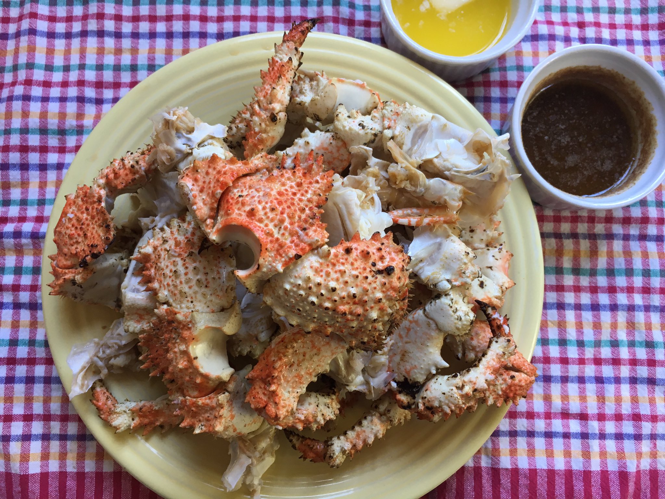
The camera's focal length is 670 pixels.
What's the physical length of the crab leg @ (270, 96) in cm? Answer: 7.3
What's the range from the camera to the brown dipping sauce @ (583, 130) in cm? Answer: 39.7
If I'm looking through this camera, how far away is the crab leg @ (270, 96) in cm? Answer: 32.2
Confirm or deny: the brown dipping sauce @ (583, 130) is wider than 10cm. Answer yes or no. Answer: No
